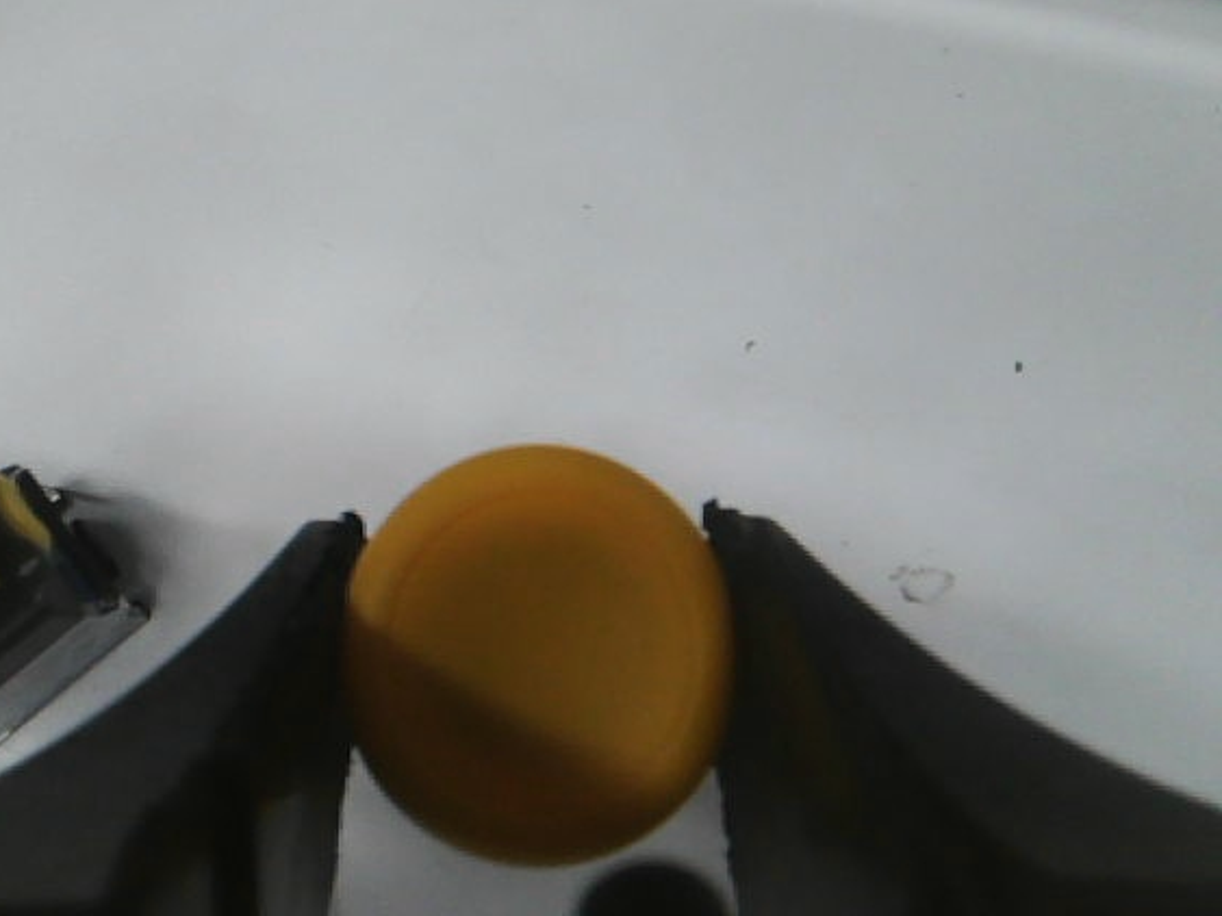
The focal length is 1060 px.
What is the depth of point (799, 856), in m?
0.091
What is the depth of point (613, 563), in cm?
10.2
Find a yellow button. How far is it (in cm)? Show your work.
Pixel: (539, 634)
Opposite edges: (538, 448), (538, 862)
Apparent span = 862 - 448 = 414 px
Actual span ≈ 3.7 cm
Depth = focal length × actual span / apparent span = 1060 × 3.7 / 414 = 9.5 cm
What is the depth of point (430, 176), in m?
0.197
